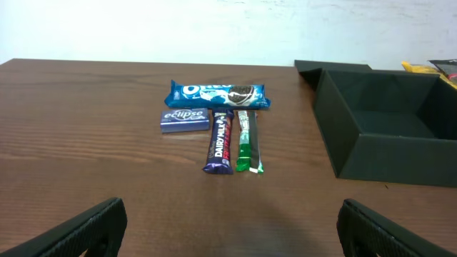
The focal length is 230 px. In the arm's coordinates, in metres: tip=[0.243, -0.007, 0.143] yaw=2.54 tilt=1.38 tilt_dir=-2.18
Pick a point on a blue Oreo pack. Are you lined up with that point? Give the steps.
Blue Oreo pack: pixel (230, 96)
Where the gripper would land if lowered vertically: below the picture
Offset right in the picture ~ 0.004 m
Offset up in the picture ~ 0.305 m
Picture right, in the arm's axes = (cos(yaw), sin(yaw)) = (cos(2.54), sin(2.54)) = (-0.824, 0.566)
Picture up, in the arm's axes = (-sin(yaw), cos(yaw)) = (-0.566, -0.824)
Move = offset right * picture right + offset up * picture up = 0.004 * (-0.824, 0.566) + 0.305 * (-0.566, -0.824) = (-0.176, -0.249) m
Target = tip + move = (0.243, -0.007) + (-0.176, -0.249) = (0.067, -0.256) m
Length of the move = sqrt((-0.176)**2 + (-0.249)**2) = 0.305 m
Lined up (within 0.02 m)? 0.305 >= 0.02, so no
